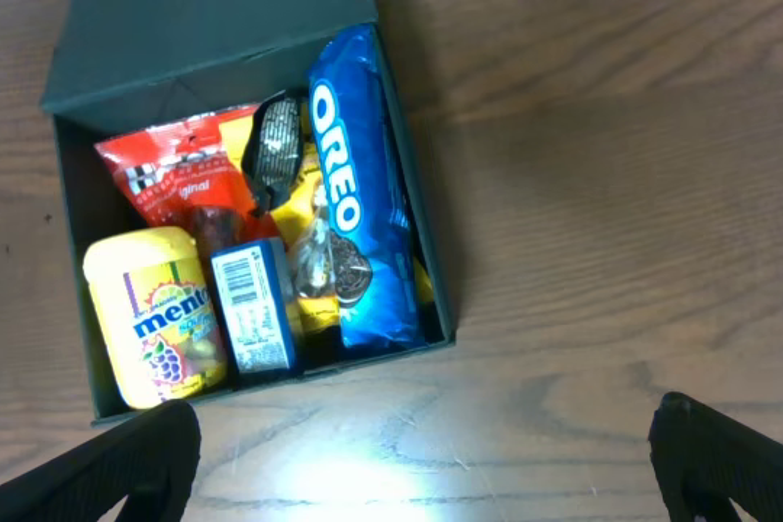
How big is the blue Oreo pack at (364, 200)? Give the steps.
True size: about 16.6 cm
Edges: (340, 34), (385, 346)
Size in the image = sqrt((385 - 340)^2 + (346 - 34)^2) = 315 px
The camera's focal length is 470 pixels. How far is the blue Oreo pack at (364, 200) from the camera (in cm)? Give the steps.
Depth = focal length * true size / size in the image = 470 * 16.6 / 315 = 24.8 cm
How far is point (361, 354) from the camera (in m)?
0.235
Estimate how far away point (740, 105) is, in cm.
31.2
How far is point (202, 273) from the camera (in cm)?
26.6
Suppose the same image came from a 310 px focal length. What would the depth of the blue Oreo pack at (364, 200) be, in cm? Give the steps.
Depth = focal length * true size / size in the image = 310 * 16.6 / 315 = 16.3 cm
